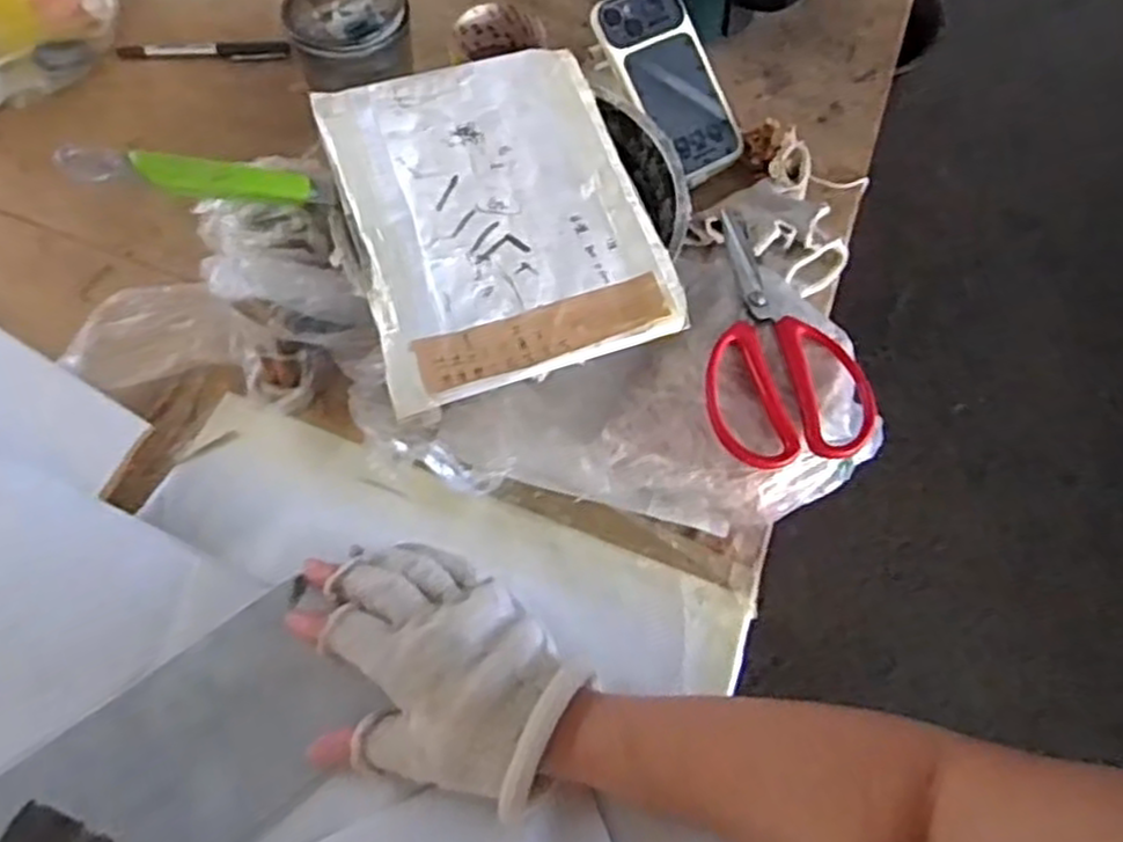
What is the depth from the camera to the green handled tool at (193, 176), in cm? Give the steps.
Edge pixels: (57, 164), (330, 192)
Physical size across the view ≈ 16.9 cm
Apparent size = √((330 - 57)² + (192 - 164)²) = 274 px
Focal length ≈ 850 px
Depth = focal length × physical size / apparent size = 850 × 16.9 / 274 = 52.4 cm
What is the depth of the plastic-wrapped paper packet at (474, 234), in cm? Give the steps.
Edge pixels: (460, 64), (546, 375)
Physical size across the view ≈ 20.9 cm
Apparent size = √((546 - 460)² + (375 - 64)²) = 323 px
Depth = focal length × physical size / apparent size = 850 × 20.9 / 323 = 55.0 cm
